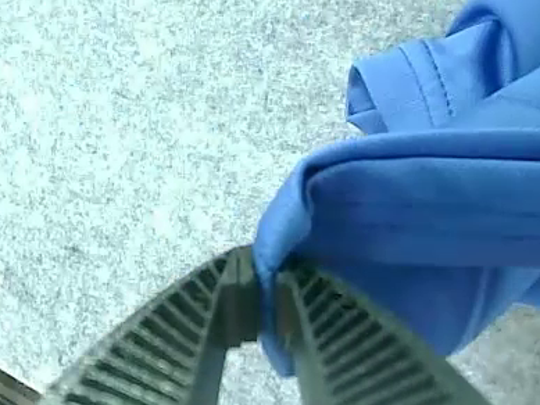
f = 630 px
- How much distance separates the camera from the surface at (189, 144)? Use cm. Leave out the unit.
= 29.2
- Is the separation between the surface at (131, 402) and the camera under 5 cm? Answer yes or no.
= No.
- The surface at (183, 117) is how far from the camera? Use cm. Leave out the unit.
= 29.1
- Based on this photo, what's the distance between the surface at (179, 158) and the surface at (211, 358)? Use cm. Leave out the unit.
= 19.4
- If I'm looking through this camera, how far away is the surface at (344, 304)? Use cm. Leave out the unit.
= 11.4
